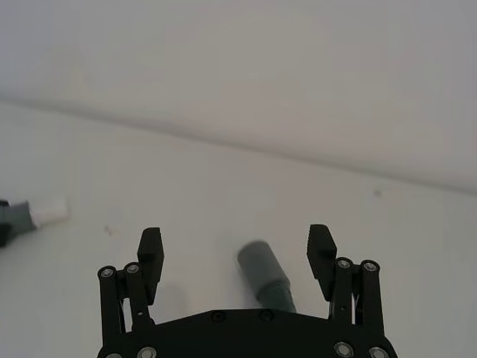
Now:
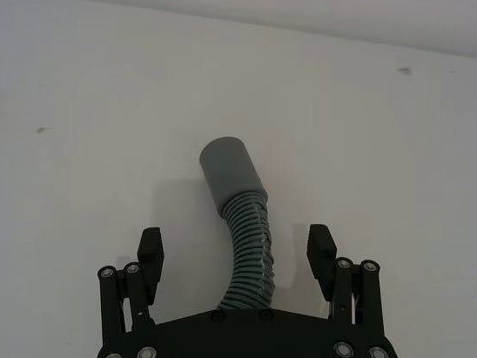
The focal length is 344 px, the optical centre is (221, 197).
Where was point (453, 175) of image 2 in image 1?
[422, 272]
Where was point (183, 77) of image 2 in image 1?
[214, 191]
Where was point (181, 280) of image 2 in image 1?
hidden
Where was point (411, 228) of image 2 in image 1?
[396, 312]
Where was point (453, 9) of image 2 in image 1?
[407, 150]
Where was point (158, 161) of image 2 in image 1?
[202, 257]
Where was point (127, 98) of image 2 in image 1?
[172, 206]
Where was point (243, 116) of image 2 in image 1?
[263, 223]
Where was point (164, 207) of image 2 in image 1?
[211, 293]
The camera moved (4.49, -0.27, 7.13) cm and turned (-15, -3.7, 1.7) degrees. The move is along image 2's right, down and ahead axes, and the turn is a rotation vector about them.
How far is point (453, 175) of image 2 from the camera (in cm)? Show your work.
Match in image 1: (422, 272)
Lens distortion: small
Corrected for the turn = (422, 272) rotated by (15, 3.7, -1.7) degrees = (449, 176)
Disparity in x = 449 - 453 = -4 px, too small to triangulate
Depth ≈ 21.5 cm
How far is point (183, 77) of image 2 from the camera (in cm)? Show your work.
Match in image 1: (214, 191)
Lens distortion: small
Corrected for the turn = (214, 191) rotated by (15, 3.7, -1.7) degrees = (235, 98)
Disparity in x = 235 - 183 = 52 px
Pixels from centre = 235 - 221 = 14 px
Depth = (focal length * move right - pixels from centre * move ahead) / disparity = (344 * 4.49 - 14 * 7.13) / 52 = (1544.56 - 99.82) / 52 = 1444.74 / 52 = 27.8 cm
